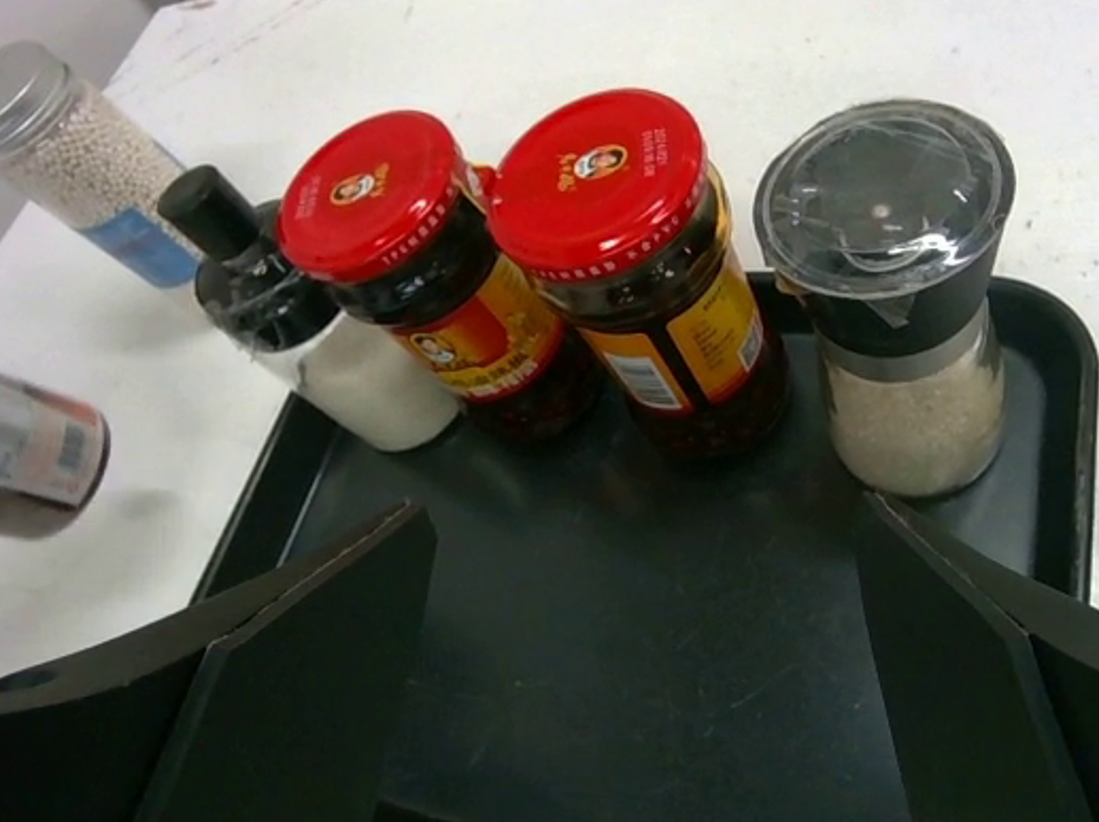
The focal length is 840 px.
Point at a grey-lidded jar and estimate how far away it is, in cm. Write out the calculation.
Location: (62, 145)
Edge pixels: (51, 214), (127, 119)
Span in pixels = sqrt((127 - 51)^2 + (214 - 119)^2) = 122 px
Real span: about 5.7 cm
Depth = focal length * real span / span in pixels = 840 * 5.7 / 122 = 39.2 cm
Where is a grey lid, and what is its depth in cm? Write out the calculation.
Location: (893, 190)
Edge pixels: (757, 199), (1010, 199)
Span in pixels = 1010 - 757 = 253 px
Real span: about 6.1 cm
Depth = focal length * real span / span in pixels = 840 * 6.1 / 253 = 20.3 cm
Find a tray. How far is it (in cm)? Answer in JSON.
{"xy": [645, 725], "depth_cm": 29.3}
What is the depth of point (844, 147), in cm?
21.3
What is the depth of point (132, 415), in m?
0.46
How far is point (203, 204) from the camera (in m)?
0.28
